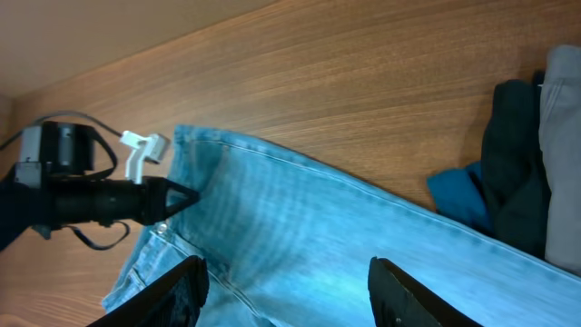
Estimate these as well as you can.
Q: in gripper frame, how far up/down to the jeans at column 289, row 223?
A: The up/down move of the end effector in its own frame that lines it up with the jeans at column 289, row 223 is 18.5 centimeters down.
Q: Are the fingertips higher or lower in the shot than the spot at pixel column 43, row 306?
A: In the shot, the fingertips appear higher than the spot at pixel column 43, row 306.
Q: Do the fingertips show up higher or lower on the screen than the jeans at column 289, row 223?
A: The fingertips are lower in the picture.
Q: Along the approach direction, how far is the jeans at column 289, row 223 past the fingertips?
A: The remaining forward travel before the fingers are even with the jeans at column 289, row 223 is 27.8 centimeters.
